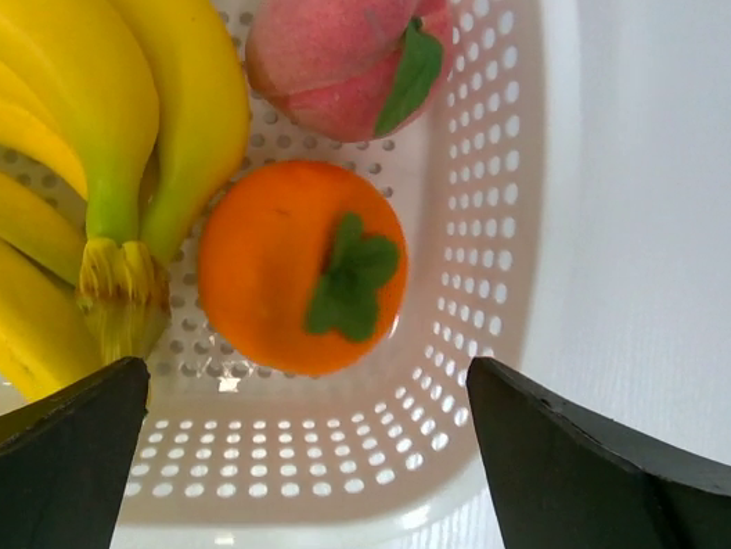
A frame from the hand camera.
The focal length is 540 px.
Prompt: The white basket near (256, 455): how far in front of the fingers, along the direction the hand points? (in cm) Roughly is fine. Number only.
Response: 1

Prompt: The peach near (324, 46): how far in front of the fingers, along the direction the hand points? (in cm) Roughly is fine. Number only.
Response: 11

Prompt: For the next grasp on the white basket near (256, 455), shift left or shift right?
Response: left

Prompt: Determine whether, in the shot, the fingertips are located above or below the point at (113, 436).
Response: above

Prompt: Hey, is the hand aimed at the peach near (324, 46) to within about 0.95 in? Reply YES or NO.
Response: NO

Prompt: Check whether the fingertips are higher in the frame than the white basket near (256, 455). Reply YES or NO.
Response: YES

